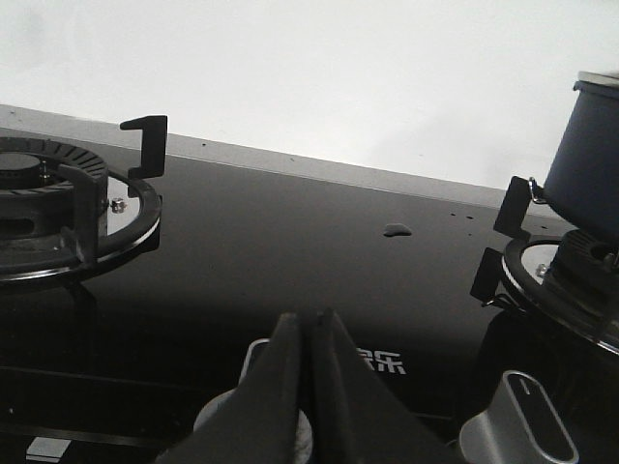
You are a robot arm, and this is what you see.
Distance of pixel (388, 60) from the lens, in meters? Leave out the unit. 0.528
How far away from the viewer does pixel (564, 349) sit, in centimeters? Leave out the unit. 28.1
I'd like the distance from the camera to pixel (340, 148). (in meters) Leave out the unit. 0.564
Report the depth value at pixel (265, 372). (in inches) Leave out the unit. 3.3
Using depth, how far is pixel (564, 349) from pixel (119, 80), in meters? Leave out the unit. 0.480
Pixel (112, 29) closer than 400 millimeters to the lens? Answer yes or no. no
